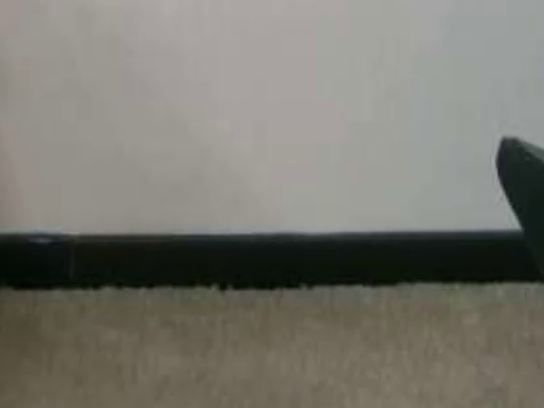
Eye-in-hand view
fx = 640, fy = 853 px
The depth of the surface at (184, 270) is 76.9cm.
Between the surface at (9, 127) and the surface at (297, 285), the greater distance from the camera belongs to the surface at (297, 285).
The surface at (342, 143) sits 73.6cm from the camera.
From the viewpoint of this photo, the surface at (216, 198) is 74.3cm away.
